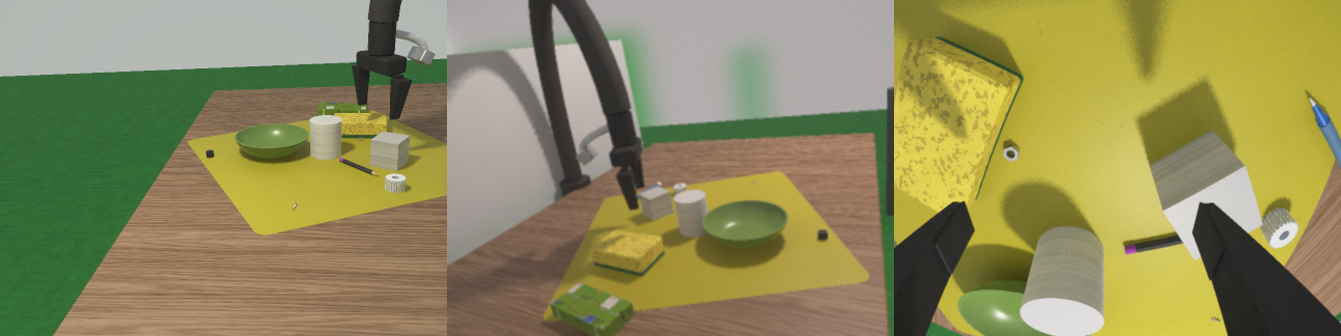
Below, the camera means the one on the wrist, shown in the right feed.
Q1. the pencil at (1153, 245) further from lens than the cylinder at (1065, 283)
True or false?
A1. true

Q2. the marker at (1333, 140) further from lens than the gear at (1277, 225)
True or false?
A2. false

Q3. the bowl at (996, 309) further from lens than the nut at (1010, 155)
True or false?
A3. true

